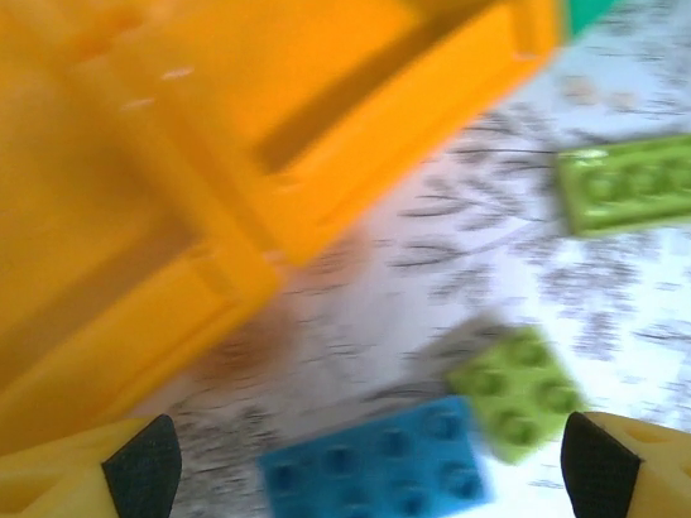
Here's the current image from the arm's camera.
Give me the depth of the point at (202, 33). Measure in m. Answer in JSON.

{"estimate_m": 0.191}

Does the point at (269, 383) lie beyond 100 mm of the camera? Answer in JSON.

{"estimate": true}

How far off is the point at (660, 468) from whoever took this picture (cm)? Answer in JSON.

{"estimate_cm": 6.6}

